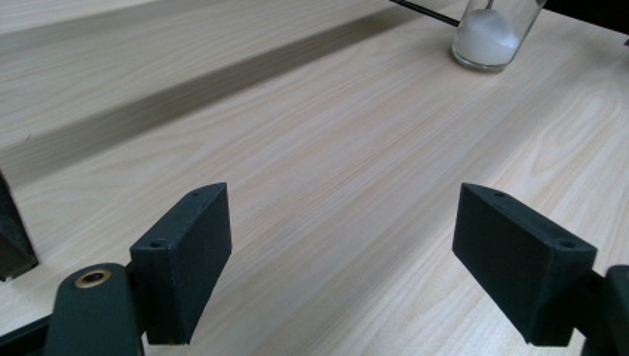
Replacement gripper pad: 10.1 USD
Give the depth of the jar @ x=490, y=37 relative to the camera. Report lengths in centimetres.
Estimated at 34 centimetres.

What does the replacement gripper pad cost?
The replacement gripper pad costs 10.1 USD.

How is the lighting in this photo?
Soft and fairly dim

Which is closer: the spot at x=123, y=33, the spot at x=469, y=157?
Looks like the spot at x=469, y=157.

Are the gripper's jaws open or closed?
Open

How far are the jar @ x=490, y=37 and the spot at x=66, y=202 from each other in centimetres?
About 41 centimetres, straight-line.

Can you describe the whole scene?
A robot gripper's two black jaws are spread apart over a pale wood-grain surface. Near the top right there is a clear glass container with white material inside and something thin sticking into it. A dark object is partly visible at the left edge.

